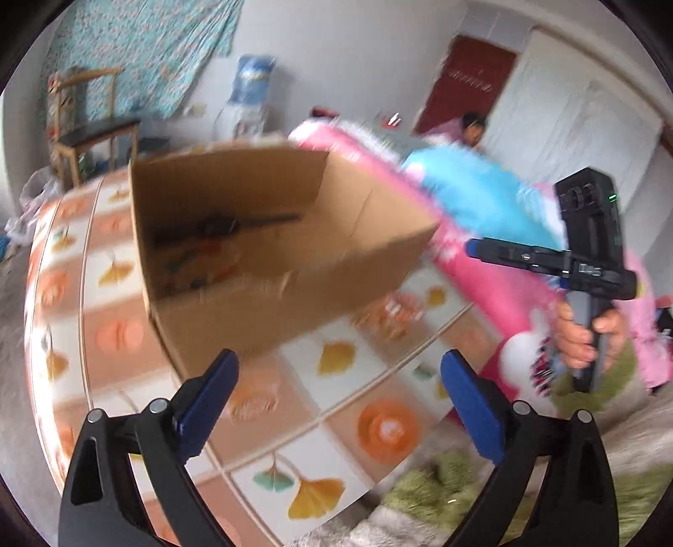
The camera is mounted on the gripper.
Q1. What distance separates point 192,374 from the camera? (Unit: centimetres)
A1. Roughly 15.0 cm.

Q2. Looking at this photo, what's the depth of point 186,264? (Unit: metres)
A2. Roughly 0.235 m.

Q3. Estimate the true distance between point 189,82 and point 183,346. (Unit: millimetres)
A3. Roughly 1616 mm.

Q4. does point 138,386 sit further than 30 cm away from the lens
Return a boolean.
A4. False

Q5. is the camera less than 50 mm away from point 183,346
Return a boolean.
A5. False

